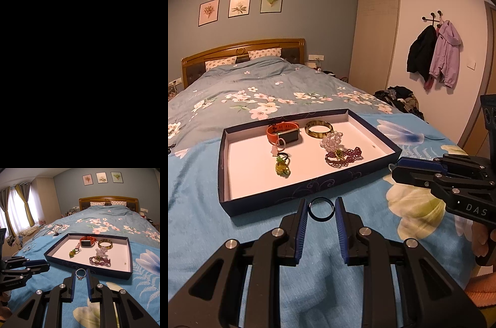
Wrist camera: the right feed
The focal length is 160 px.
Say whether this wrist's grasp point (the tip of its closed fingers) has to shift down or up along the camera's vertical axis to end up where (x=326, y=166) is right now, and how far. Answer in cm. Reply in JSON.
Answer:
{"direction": "up", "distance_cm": 3.1}

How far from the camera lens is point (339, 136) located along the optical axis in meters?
0.282

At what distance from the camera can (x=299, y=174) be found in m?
0.233

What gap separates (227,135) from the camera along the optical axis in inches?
10.15

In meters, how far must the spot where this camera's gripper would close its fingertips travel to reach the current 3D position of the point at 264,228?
0.085

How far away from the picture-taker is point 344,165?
26.3 cm

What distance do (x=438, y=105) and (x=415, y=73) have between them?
1.508 feet

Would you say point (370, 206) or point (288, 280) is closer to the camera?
point (288, 280)

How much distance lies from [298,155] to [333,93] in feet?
2.509

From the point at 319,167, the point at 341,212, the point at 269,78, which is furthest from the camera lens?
the point at 269,78

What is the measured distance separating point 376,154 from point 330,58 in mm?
2477

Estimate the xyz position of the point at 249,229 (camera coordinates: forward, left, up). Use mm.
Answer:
(153, 97, -78)

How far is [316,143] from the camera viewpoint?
0.973ft

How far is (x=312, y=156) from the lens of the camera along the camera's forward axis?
0.266 m

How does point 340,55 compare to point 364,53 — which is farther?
point 340,55

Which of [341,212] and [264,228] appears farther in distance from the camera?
[264,228]

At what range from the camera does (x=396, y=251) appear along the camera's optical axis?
0.068 meters

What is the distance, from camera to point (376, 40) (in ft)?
5.336

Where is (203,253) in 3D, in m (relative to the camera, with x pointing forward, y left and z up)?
(0.109, 0.145, -0.106)

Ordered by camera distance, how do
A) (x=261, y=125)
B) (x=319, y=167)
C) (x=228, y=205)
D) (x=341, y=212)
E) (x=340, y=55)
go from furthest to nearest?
(x=340, y=55) → (x=261, y=125) → (x=319, y=167) → (x=228, y=205) → (x=341, y=212)

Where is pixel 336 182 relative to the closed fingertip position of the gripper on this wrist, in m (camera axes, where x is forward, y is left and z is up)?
(0.088, -0.016, 0.008)

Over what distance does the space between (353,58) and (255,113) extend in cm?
245.2

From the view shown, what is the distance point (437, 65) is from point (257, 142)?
5.359 ft

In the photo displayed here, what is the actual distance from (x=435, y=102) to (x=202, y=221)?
187.5 cm

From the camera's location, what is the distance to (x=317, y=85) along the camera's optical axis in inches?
39.64

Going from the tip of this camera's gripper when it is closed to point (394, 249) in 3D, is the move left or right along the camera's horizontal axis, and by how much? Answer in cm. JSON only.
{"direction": "right", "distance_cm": 4.4}

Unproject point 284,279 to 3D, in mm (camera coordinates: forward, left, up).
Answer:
(119, 44, -116)
